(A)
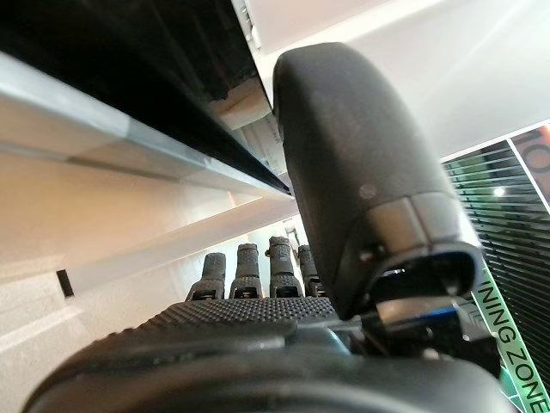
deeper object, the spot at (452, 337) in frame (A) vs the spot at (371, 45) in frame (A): the spot at (371, 45) in frame (A)
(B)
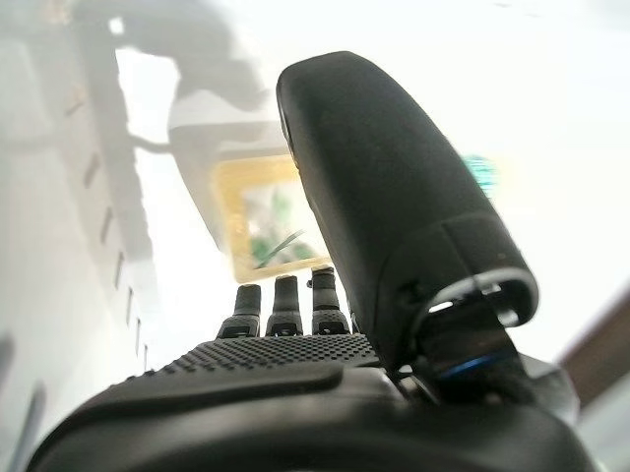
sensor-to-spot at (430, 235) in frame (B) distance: 45 millimeters
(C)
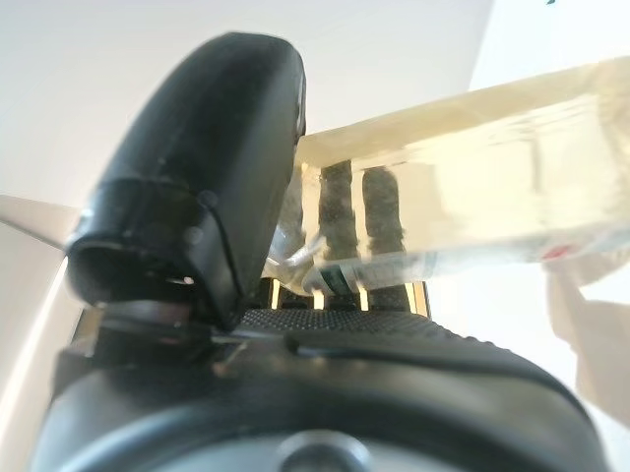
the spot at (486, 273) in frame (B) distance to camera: 43 millimeters
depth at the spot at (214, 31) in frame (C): 237 millimeters
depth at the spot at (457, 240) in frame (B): 44 millimeters
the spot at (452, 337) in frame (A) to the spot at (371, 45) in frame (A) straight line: 766 millimeters
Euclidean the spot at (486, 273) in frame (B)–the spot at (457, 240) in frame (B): 6 millimeters
